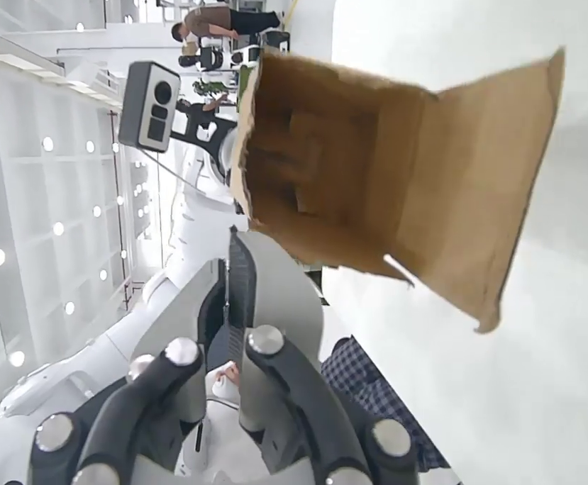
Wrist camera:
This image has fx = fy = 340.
Given the spot at 582,473 and the spot at 138,183, return the one farther from the camera.
Of the two, the spot at 582,473 and the spot at 138,183, the farther is the spot at 138,183.
What's the z-distance of the spot at 135,334 from the camera in metres?
The spot at 135,334 appears at a camera distance of 0.53 metres.
Camera distance of the spot at 540,189 in metres?
From where the picture was taken, the spot at 540,189 is about 0.25 metres away.
How distant is the spot at 135,334 from the spot at 94,286 in metres?
The distance of the spot at 94,286 from the spot at 135,334 is about 6.24 metres.
